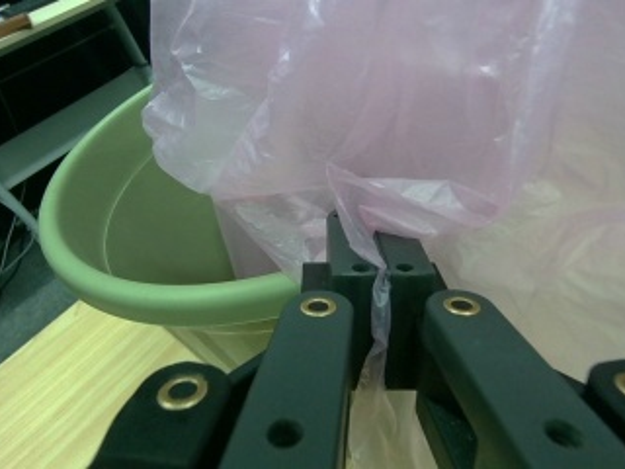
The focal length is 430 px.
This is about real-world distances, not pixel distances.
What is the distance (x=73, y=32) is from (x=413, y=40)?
2021 mm

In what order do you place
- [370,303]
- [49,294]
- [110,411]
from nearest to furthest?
1. [370,303]
2. [110,411]
3. [49,294]

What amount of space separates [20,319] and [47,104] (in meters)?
0.866

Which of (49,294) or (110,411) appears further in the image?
(49,294)

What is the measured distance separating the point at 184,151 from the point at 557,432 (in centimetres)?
11.6

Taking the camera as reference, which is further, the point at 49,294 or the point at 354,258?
the point at 49,294

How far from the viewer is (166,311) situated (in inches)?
4.79

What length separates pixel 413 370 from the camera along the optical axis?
0.278 feet

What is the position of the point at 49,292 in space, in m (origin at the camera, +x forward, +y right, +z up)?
(1.541, -0.934, -0.206)

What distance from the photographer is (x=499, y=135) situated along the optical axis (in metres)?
0.110

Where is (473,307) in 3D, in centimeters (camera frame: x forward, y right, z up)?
(7.3, 2.8, -1.3)

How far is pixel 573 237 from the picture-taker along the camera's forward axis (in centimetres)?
11.1

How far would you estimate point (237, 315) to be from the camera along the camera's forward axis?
11.9cm

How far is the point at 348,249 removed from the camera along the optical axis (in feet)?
0.304

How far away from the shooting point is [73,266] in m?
0.152

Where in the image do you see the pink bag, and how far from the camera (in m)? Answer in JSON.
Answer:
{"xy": [385, 118], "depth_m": 0.113}

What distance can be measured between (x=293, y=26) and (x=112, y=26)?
199.4 cm

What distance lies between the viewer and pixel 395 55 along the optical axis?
111mm
